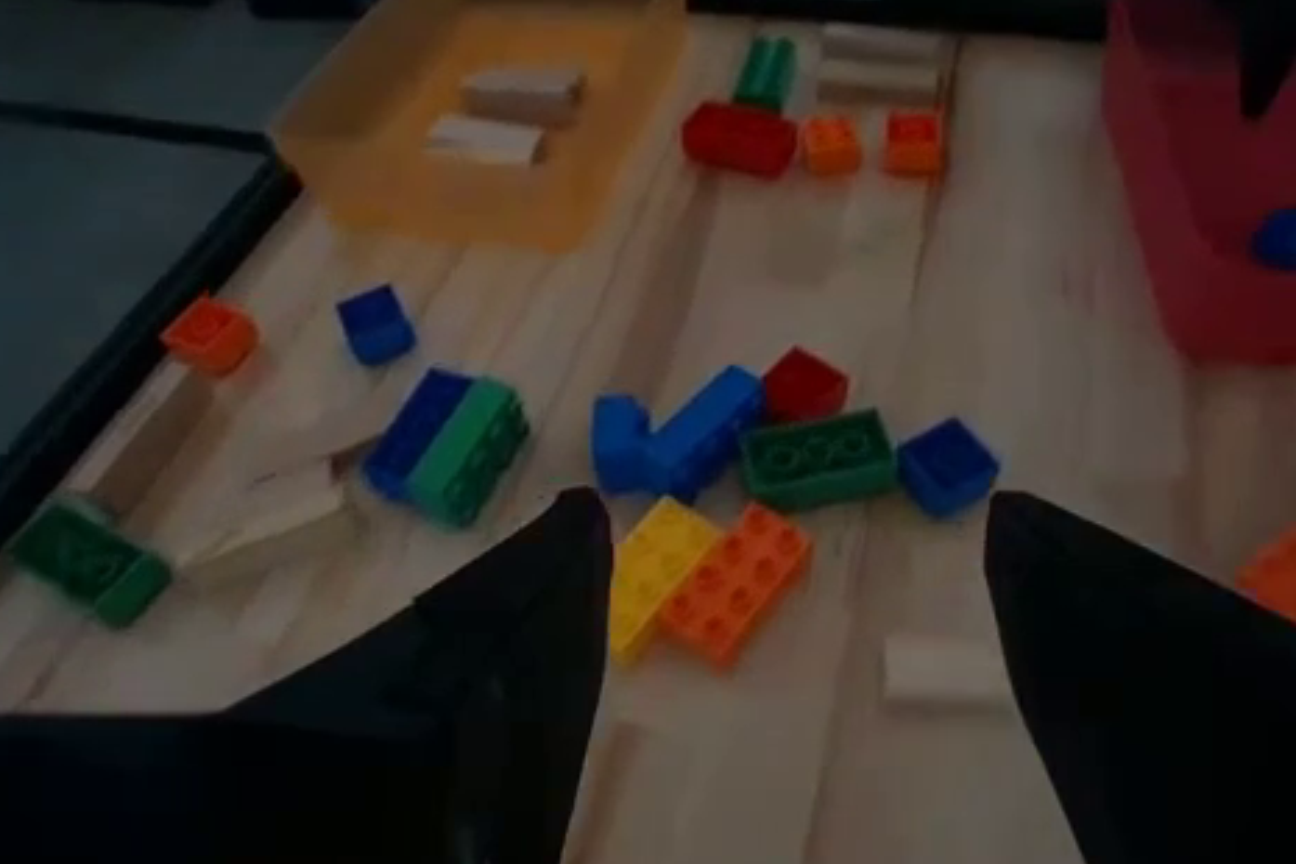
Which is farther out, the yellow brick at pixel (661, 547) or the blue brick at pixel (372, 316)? The blue brick
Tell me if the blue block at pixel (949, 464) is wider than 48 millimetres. No
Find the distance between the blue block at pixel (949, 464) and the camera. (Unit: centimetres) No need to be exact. 39 centimetres
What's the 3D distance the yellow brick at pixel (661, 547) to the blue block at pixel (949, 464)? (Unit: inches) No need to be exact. 5 inches
